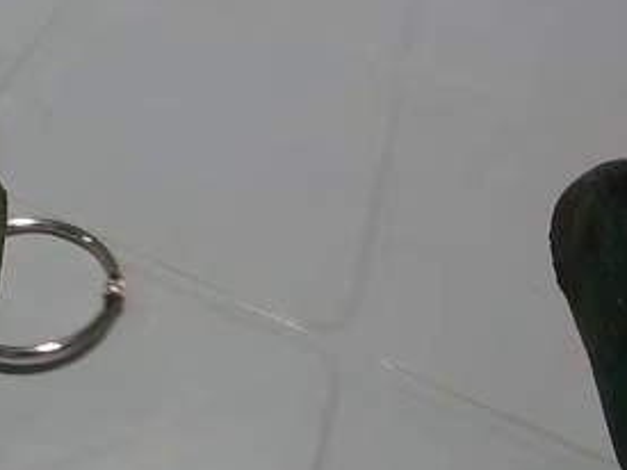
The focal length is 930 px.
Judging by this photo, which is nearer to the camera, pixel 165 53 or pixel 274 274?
pixel 274 274

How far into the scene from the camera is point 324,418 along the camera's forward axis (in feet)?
0.661

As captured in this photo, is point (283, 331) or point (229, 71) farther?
point (229, 71)

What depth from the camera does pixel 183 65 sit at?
0.275 meters

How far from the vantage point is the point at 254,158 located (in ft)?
0.827

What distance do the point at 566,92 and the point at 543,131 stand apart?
24 millimetres

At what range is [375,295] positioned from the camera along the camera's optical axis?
0.227 metres

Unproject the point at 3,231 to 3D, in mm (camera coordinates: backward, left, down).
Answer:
(-103, 35, 0)

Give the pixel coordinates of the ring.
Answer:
(49, 293)

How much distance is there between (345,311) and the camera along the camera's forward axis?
22.2cm

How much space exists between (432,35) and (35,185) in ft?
0.479

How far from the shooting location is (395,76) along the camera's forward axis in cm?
29.0

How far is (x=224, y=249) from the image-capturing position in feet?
0.746

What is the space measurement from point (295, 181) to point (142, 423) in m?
0.084

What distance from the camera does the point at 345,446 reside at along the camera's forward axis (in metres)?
0.198

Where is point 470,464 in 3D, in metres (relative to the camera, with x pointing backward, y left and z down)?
(-0.201, -0.032, 0.047)

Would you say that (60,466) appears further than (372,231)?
No

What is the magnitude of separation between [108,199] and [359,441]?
3.37 inches
